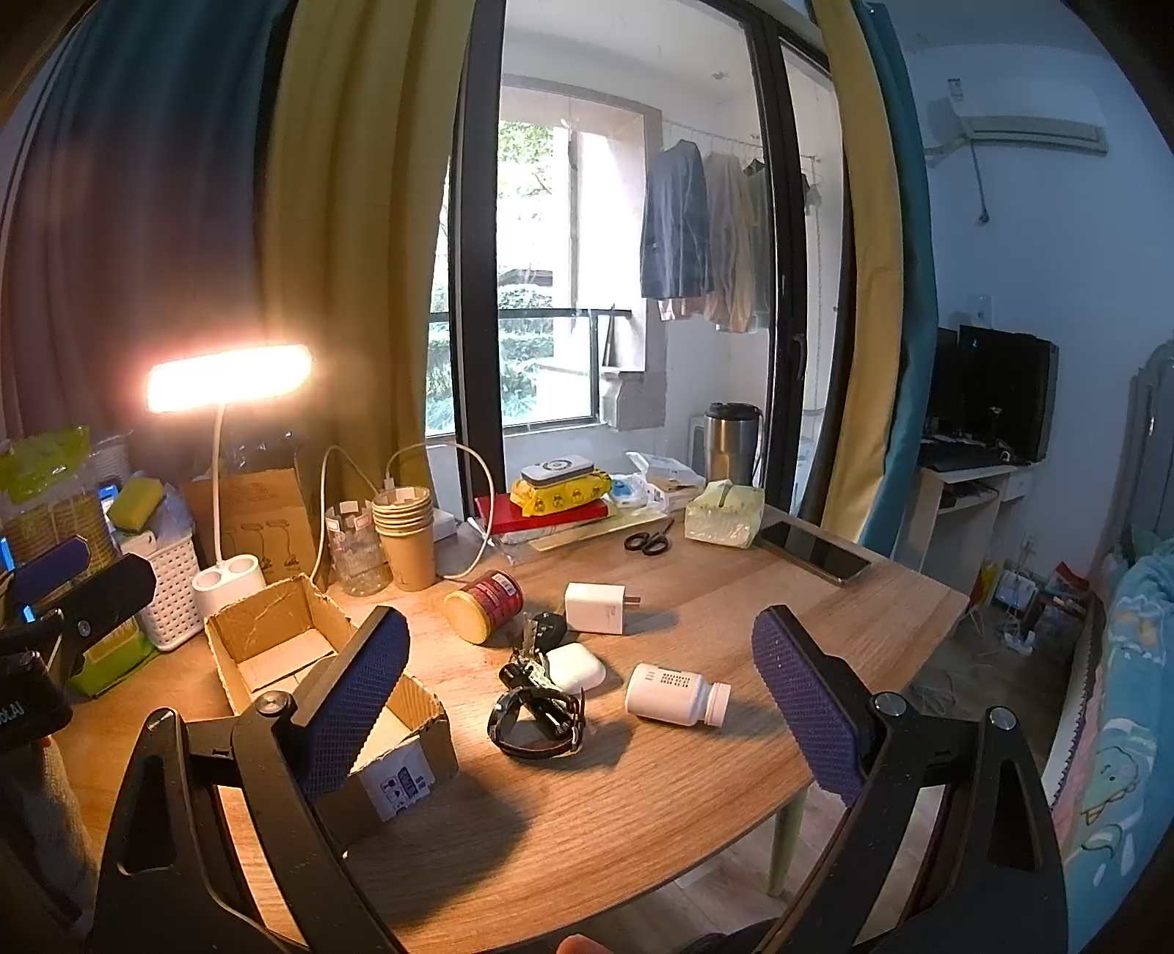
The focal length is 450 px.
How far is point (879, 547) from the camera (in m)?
0.969
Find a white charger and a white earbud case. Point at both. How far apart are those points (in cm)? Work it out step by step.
White charger: pixel (599, 607), depth ≈ 41.9 cm
White earbud case: pixel (577, 666), depth ≈ 35.9 cm
Difference in the image plane ≈ 4.1 cm
Depth difference = 41.9 − 35.9 = 6.0 cm
Straight-line distance = √(difference in the image plane² + depth difference²) = √(4.1² + 6.0²) = 7.3 cm
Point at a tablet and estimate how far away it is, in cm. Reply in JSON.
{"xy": [811, 552], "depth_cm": 53.0}
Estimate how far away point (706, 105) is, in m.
1.447
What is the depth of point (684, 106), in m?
1.459
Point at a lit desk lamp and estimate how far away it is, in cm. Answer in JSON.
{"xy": [228, 379], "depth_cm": 28.1}
